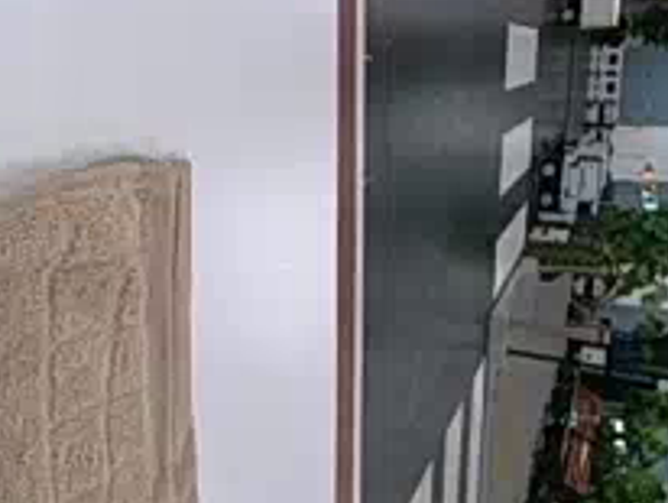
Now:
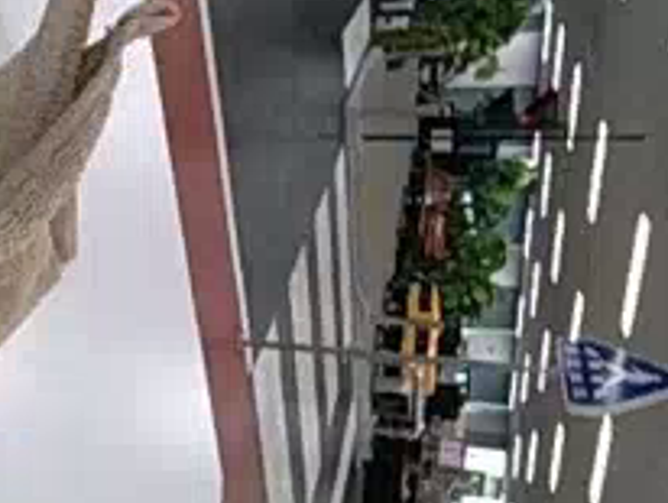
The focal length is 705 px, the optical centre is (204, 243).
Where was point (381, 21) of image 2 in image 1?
[537, 231]
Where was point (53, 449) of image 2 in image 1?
out of view
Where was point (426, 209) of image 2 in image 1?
[570, 432]
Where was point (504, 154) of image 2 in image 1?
[667, 387]
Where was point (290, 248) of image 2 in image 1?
[415, 466]
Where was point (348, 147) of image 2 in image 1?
[490, 359]
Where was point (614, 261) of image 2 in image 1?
out of view
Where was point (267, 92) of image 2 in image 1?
[412, 299]
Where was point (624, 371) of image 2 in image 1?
out of view
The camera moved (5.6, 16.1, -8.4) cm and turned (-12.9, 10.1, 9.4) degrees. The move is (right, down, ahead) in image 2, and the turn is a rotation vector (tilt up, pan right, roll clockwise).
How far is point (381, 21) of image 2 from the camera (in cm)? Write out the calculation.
Same point in image 1: (537, 231)
Lens distortion: small
Corrected for the turn = (537, 231) rotated by (12.9, -10.1, -9.4) degrees = (386, 32)
Shift in y = 32 - 21 = 11 px
Pixels from centre = 32 - 243 = -211 px
Depth = (focal length * move down - pixels from centre * move ahead) / shift = (705 * 16.1 - (-211) * (-8.4)) / 11 = (11350.5 - 1772.4) / 11 = 9578.1 / 11 = 870.7 cm
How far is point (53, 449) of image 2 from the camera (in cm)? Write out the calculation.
Same point in image 1: out of view, so can't triangulate
Depth: about 49.4 cm
